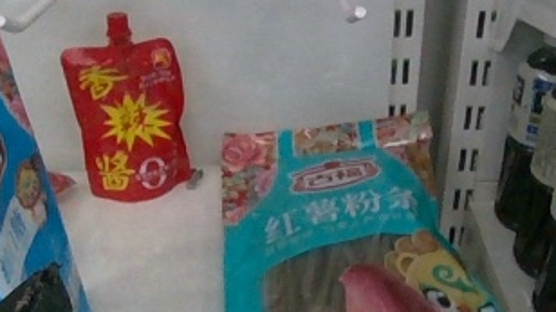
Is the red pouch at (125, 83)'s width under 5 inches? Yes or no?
Yes.
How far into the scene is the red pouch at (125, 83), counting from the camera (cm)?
62.6
